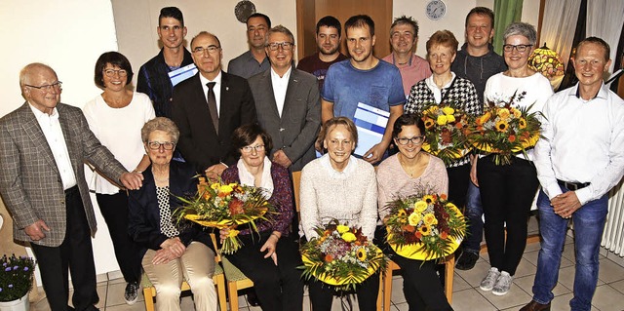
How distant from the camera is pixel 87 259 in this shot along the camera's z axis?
3.54 metres

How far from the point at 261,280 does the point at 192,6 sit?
4.57 meters

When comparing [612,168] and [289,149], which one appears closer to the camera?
[612,168]

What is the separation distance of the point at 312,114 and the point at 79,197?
1.84 meters

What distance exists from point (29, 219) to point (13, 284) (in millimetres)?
739

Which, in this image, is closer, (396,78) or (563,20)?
(396,78)

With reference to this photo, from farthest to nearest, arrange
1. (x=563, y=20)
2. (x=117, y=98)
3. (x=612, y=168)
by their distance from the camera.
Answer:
(x=563, y=20) → (x=117, y=98) → (x=612, y=168)

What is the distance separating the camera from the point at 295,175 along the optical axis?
3.72m

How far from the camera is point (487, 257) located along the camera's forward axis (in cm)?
450

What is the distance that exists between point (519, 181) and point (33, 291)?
3.93m

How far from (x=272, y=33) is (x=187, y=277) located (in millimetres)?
1937

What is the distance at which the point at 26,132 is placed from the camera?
3.08 m

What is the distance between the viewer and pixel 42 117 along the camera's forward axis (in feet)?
10.5

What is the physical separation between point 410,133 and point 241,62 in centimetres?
213

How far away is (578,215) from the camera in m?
3.22

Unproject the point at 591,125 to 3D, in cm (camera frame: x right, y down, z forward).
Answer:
(175, -19, 303)

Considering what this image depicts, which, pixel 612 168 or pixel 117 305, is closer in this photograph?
pixel 612 168

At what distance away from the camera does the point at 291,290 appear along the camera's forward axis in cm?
321

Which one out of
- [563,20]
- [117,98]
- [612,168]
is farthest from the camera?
[563,20]

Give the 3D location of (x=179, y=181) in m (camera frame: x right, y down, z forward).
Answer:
(-0.90, 0.18, 3.30)

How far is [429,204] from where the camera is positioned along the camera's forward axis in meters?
2.98

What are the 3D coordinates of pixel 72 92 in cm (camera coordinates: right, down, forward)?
(-187, -50, 377)

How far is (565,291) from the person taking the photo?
396 cm
